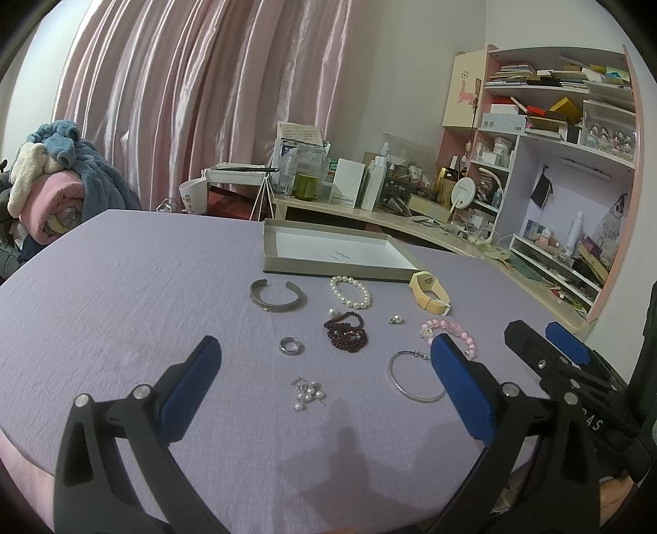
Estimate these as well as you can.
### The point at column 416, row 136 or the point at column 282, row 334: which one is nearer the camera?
Of the point at column 282, row 334 and the point at column 416, row 136, the one nearer the lens is the point at column 282, row 334.

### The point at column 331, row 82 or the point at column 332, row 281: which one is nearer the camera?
Of the point at column 332, row 281 and the point at column 331, row 82, the one nearer the lens is the point at column 332, row 281.

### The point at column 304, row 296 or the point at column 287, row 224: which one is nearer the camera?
Of the point at column 287, row 224 and the point at column 304, row 296, the one nearer the lens is the point at column 304, row 296.

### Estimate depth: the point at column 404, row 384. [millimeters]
The point at column 404, row 384 has a depth from the camera of 228 millimetres.

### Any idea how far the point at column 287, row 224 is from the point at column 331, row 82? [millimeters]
The straight-line distance between the point at column 287, row 224 and the point at column 331, row 82 is 898 millimetres.

